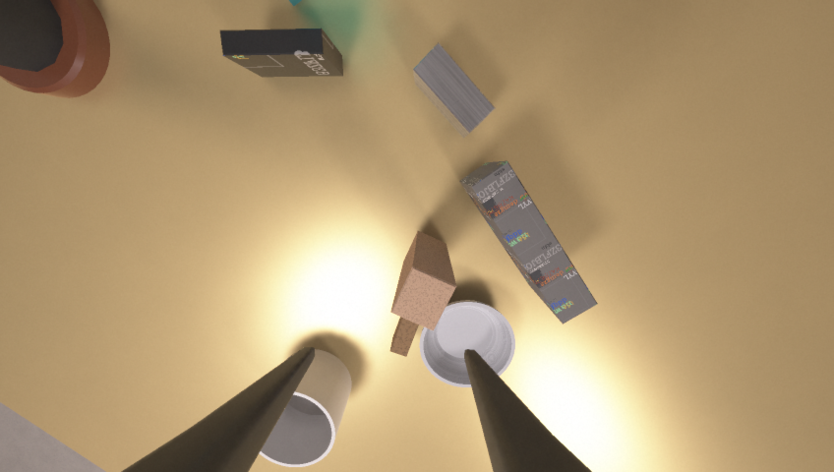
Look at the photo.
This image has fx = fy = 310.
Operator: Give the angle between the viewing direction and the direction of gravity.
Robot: 13 degrees
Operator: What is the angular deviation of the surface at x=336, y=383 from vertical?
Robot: 1 degree
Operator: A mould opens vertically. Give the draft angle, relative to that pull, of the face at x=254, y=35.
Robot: 89 degrees
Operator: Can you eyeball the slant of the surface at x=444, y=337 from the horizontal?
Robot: 0 degrees
